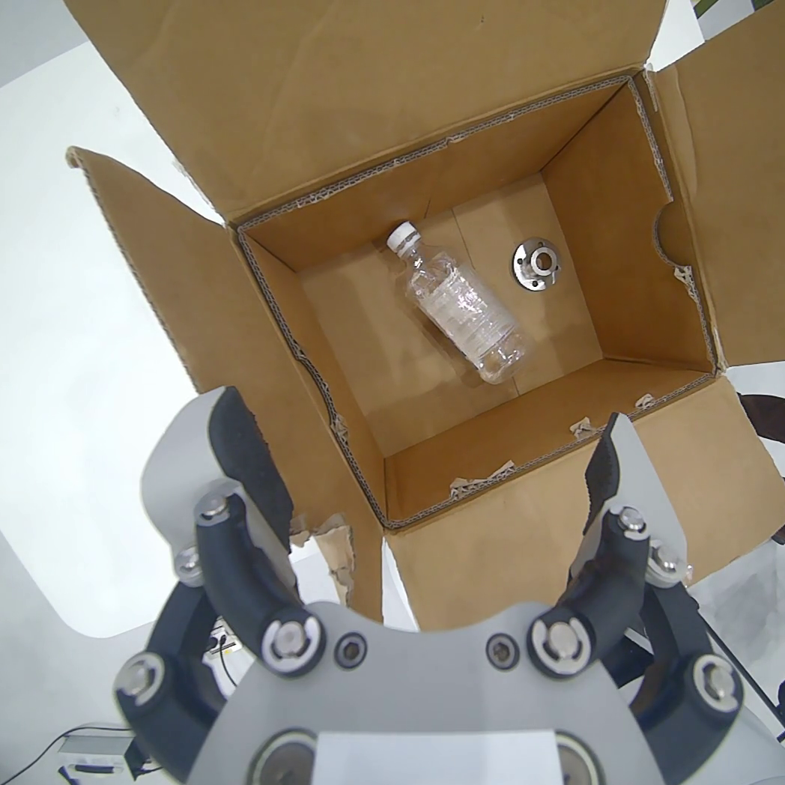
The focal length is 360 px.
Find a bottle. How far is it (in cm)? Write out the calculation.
Position in the image: (445, 287)
Edges: (393, 230), (518, 368)
Size in pixels = √((518 − 393)² + (368 − 230)²) = 186 px
Actual size ≈ 18.8 cm
Distance from the camera = focal length × actual size ÷ size in pixels = 360 × 18.8 ÷ 186 = 36.4 cm
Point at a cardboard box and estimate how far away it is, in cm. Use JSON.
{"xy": [724, 204], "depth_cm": 23.6}
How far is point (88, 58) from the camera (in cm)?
30.7
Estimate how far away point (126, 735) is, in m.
1.045
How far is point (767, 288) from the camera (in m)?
0.239
